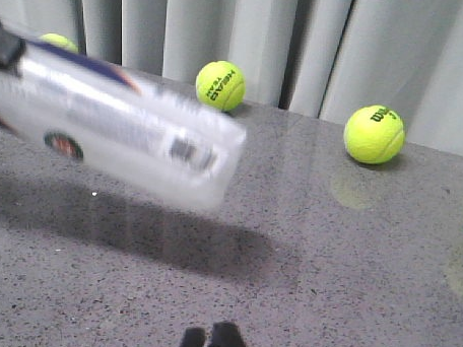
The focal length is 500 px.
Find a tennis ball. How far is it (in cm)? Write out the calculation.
Pixel: (374, 131)
Edge pixels: (374, 106), (374, 163)
Span in pixels = 163 - 106 = 57 px
True span ~ 6.6 cm
Depth = focal length * true span / span in pixels = 500 * 6.6 / 57 = 57.9 cm
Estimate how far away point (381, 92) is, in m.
0.669
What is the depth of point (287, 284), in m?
0.407
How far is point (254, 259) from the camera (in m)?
0.428
